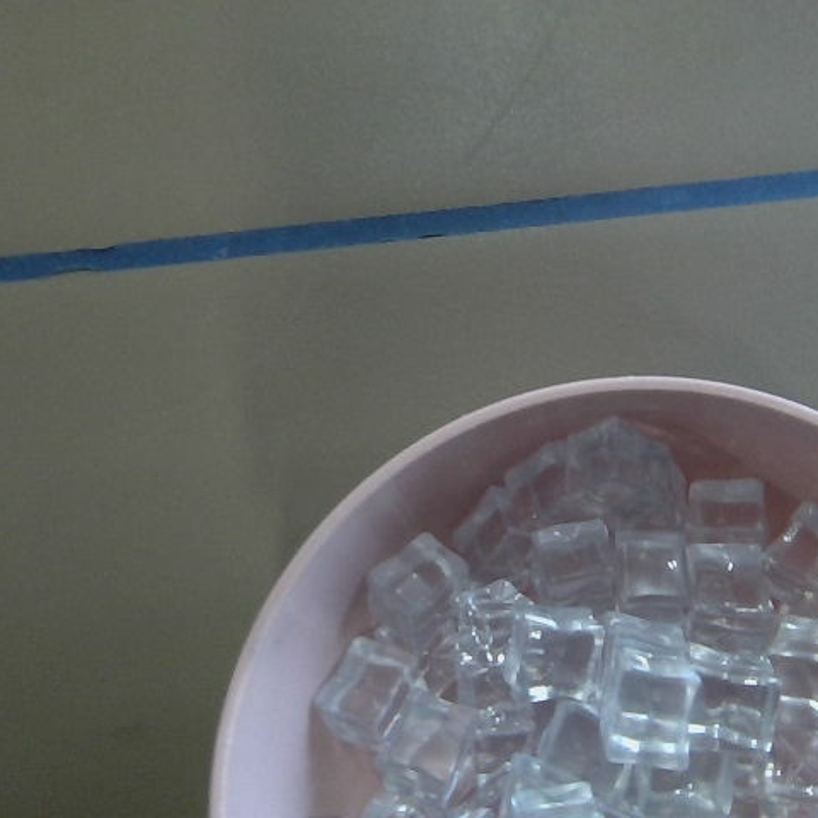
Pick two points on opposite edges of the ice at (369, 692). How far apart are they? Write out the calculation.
Real size: about 2.1 cm
Opposite edges: (335, 672), (398, 710)
Size in the image = sqrt((398 - 335)^2 + (710 - 672)^2) = 74 px
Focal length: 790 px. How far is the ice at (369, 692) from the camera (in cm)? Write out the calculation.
Depth = focal length * real size / size in the image = 790 * 2.1 / 74 = 22.4 cm
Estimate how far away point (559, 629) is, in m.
0.223
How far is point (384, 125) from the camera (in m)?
0.297
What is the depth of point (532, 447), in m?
0.226
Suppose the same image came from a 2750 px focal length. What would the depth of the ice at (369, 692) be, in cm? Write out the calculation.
Depth = focal length * real size / size in the image = 2750 * 2.1 / 74 = 78.0 cm
